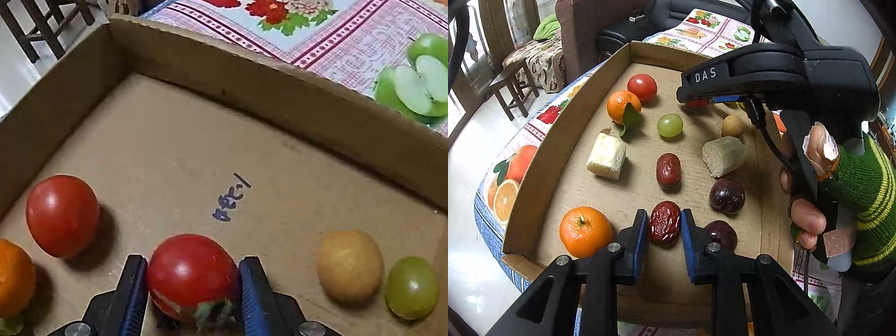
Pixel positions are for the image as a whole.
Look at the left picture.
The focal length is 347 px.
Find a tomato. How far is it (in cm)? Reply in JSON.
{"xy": [192, 278], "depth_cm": 10.4}
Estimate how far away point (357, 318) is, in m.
0.115
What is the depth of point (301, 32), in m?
0.197
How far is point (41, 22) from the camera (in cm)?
138.1
